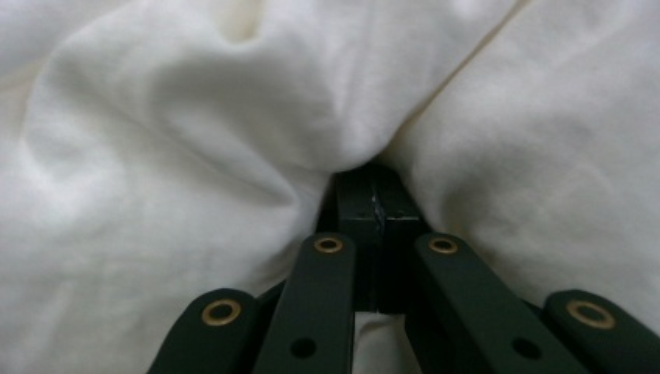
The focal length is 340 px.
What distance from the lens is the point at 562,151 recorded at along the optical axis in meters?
0.087

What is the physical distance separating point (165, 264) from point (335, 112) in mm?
70

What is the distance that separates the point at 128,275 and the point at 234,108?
6.1 cm

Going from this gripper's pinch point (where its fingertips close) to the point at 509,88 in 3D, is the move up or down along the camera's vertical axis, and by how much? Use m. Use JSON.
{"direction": "up", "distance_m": 0.030}

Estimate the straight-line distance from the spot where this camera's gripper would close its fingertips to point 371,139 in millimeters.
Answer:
18

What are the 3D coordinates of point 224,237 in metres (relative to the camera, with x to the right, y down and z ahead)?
(-0.032, 0.015, 0.104)

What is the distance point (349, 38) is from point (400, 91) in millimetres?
22

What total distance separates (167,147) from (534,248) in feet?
0.369

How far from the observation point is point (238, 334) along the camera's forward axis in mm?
57

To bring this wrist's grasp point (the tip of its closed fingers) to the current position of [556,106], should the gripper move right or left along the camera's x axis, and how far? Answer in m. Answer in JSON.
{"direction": "right", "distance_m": 0.050}

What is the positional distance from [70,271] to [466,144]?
0.414 feet

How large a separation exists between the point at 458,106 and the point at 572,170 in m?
0.034

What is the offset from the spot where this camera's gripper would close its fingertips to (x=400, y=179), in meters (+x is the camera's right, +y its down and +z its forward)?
(0.016, -0.005, 0.012)

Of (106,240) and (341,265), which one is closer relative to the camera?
(341,265)

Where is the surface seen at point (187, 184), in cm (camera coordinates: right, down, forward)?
(-4.4, -0.1, 10.5)

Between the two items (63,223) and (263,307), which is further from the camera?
(63,223)

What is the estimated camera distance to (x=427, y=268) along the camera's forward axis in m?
0.069

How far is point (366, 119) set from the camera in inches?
4.33

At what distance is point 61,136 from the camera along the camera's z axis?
4.29 inches

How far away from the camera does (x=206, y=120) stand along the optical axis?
99 mm

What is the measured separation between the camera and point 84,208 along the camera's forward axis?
105 millimetres

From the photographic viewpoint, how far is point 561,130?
0.087 m

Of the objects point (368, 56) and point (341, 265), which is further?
point (368, 56)

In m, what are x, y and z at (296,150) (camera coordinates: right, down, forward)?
(-0.011, -0.012, 0.112)

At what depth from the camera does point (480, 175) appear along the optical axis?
9.5 centimetres
